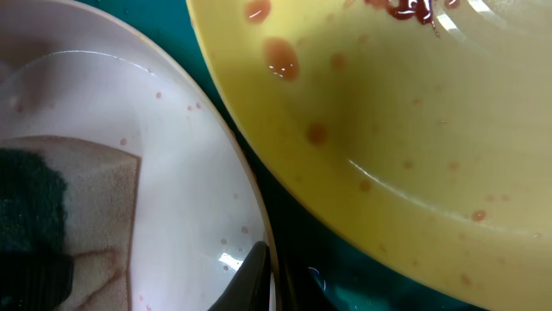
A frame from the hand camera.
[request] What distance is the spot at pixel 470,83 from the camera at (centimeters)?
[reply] Around 7.9 centimetres
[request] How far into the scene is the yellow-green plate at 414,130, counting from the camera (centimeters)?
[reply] Around 8.5 centimetres
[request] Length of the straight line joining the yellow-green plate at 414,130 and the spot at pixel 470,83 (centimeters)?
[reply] Around 1.9 centimetres
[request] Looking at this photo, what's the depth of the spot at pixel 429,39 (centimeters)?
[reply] Around 8.0 centimetres
